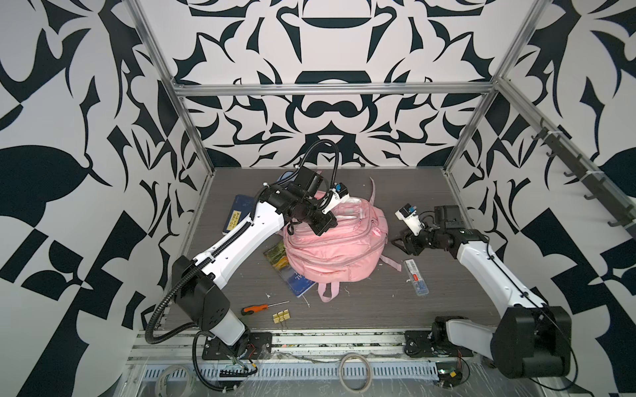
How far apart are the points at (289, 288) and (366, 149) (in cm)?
72.7
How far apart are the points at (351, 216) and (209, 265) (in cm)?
47.9
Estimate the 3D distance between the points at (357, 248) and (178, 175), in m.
0.777
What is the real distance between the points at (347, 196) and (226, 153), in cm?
77.0
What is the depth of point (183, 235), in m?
1.059
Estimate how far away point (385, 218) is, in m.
0.972
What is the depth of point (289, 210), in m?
0.541
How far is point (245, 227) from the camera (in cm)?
48.2
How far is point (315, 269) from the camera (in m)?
0.744
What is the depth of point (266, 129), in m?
1.124
